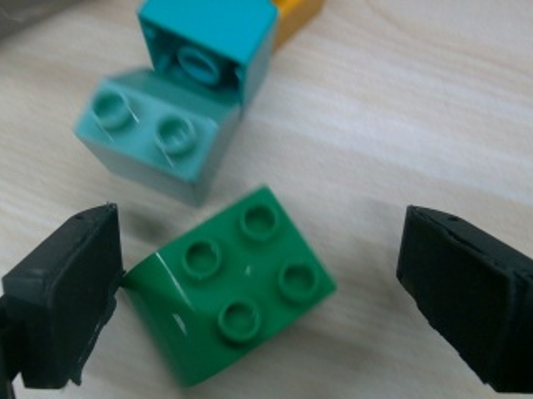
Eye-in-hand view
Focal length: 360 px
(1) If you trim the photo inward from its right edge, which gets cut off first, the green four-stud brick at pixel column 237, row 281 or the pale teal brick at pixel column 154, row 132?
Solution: The green four-stud brick
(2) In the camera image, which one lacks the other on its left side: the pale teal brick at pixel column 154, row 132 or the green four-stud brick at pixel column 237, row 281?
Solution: The pale teal brick
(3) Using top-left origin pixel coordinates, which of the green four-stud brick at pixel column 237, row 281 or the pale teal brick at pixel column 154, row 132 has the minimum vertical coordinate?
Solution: The pale teal brick
